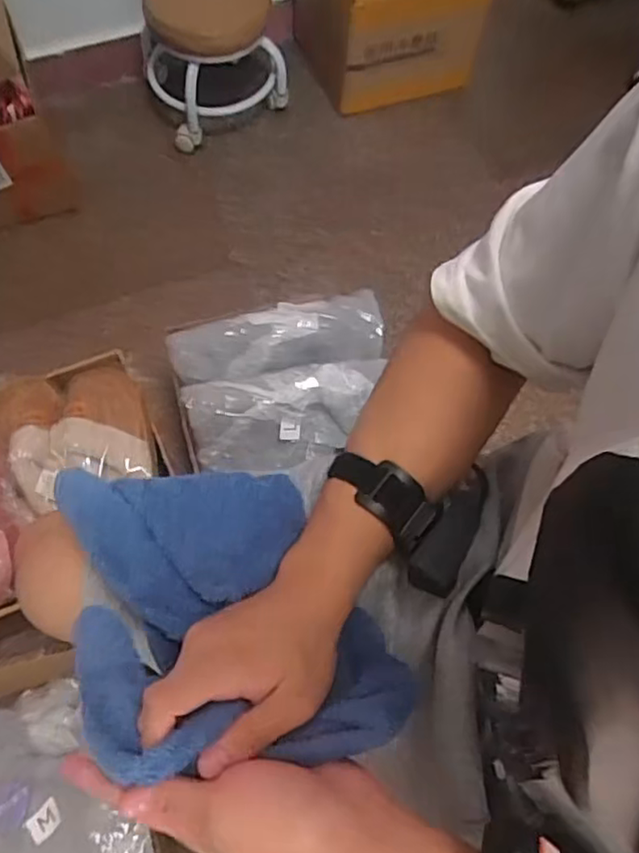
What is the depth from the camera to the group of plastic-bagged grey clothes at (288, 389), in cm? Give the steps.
Edge pixels: (168, 362), (384, 362)
True span across the line of sight ≈ 34.8 cm
Span in pixels = 384 − 168 = 216 px
Focal length ≈ 640 px
Distance = focal length × true span ÷ span in pixels = 640 × 34.8 ÷ 216 = 103.1 cm
